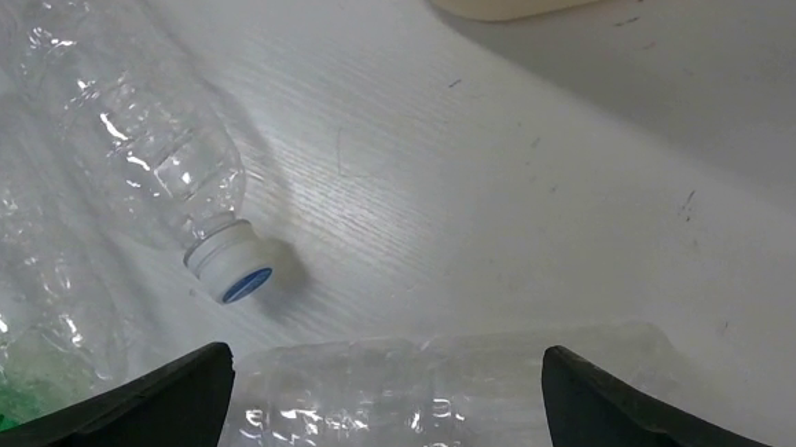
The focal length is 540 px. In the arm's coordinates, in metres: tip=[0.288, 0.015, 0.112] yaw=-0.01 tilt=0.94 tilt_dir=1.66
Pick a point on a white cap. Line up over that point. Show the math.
White cap: pixel (230, 260)
Where the gripper would land: (423, 342)
Offset right in the picture ≈ -0.073 m
Offset up in the picture ≈ 0.034 m
Picture right, in the arm's axes = (cos(yaw), sin(yaw)) = (cos(-0.01), sin(-0.01)) = (1.000, -0.010)
Picture up, in the arm's axes = (-sin(yaw), cos(yaw)) = (0.010, 1.000)
Move = offset right × picture right + offset up × picture up = -0.073 × (1.000, -0.010) + 0.034 × (0.010, 1.000) = (-0.073, 0.035) m
New position = tip + move = (0.288, 0.015) + (-0.073, 0.035) = (0.215, 0.050) m
Length of the move = √((-0.073)² + 0.035²) = 0.081 m
Lined up before moving (within 0.02 m)? 0.081 ≥ 0.02, so no
